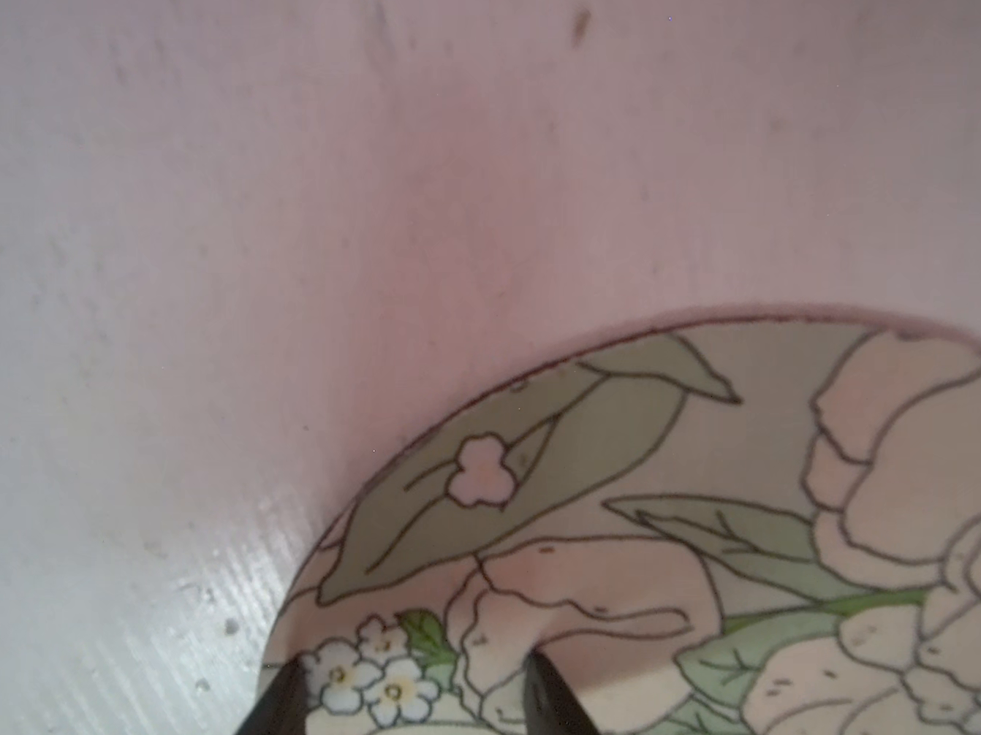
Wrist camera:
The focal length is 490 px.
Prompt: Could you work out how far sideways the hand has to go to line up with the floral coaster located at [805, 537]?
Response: 66 millimetres to the right

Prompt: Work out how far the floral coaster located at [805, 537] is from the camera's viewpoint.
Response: 85 millimetres

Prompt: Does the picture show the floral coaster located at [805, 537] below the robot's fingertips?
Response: no

